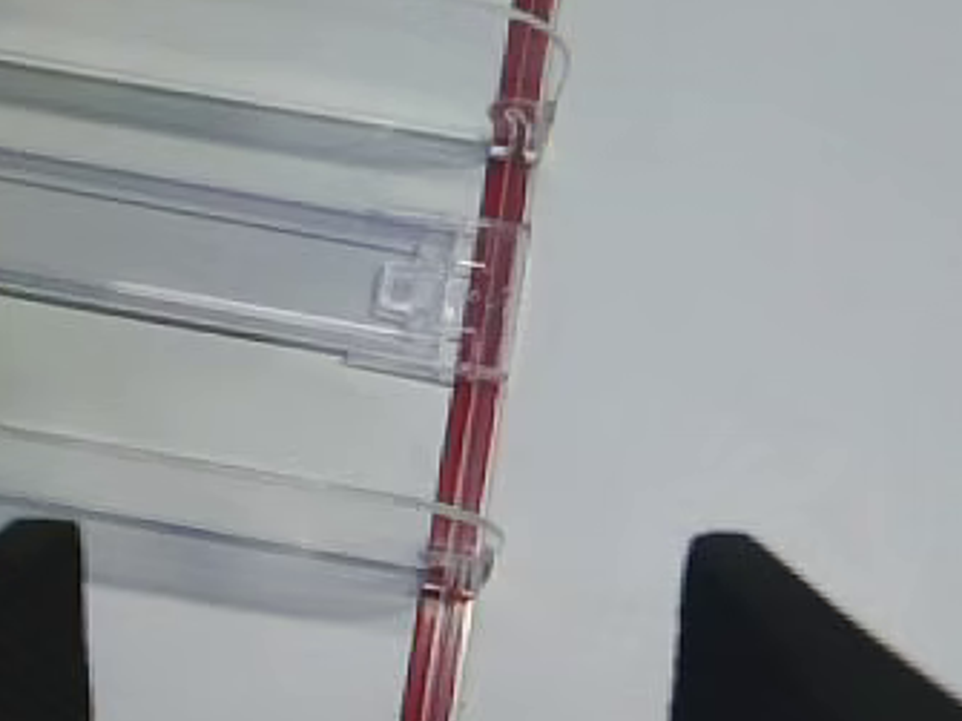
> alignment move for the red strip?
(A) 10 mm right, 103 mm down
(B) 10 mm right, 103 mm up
A
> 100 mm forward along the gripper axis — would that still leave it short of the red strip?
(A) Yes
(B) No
A
